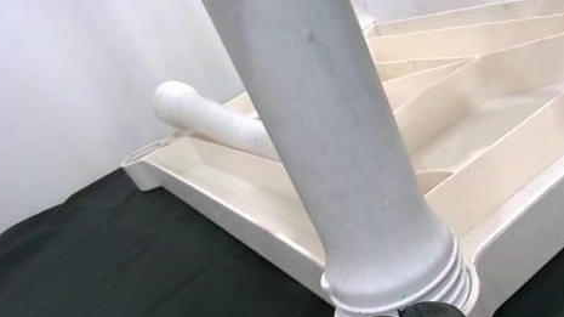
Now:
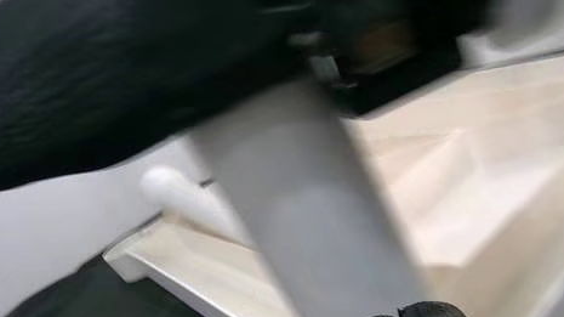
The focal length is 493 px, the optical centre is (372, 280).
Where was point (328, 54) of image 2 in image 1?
out of view
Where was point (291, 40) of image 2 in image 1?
moved
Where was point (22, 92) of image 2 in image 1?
moved
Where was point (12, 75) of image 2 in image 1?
moved
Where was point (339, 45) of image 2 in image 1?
out of view
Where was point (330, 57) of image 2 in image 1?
out of view
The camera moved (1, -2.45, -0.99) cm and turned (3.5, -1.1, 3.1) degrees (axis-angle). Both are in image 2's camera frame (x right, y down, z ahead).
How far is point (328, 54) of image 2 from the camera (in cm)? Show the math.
Same point in image 1: out of view, so can't triangulate
Depth ≈ 10.3 cm
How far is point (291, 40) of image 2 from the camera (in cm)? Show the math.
Same point in image 1: it moved, so can't triangulate
Depth ≈ 9.7 cm
